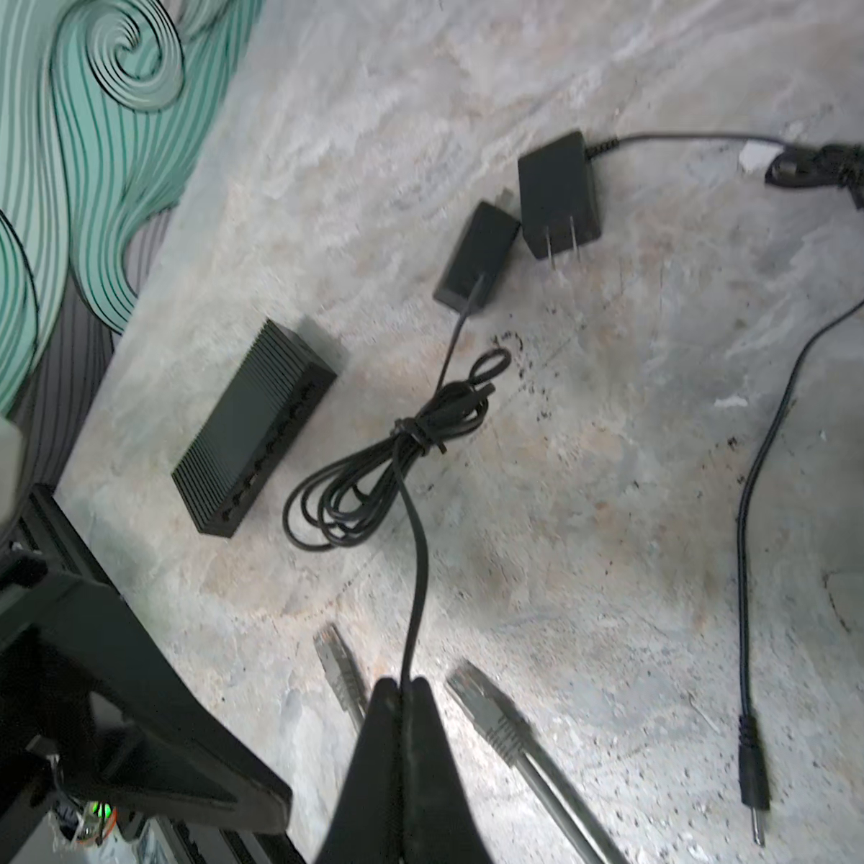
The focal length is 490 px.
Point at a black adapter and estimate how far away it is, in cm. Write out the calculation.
Position in the image: (559, 208)
Edges: (547, 143), (565, 250)
Size in the image = sqrt((565 - 547)**2 + (250 - 143)**2) = 109 px
Real size ~ 5.4 cm
Distance = focal length * real size / size in the image = 490 * 5.4 / 109 = 24.3 cm
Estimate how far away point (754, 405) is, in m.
0.200
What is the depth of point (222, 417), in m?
0.364
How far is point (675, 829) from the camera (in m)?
0.180
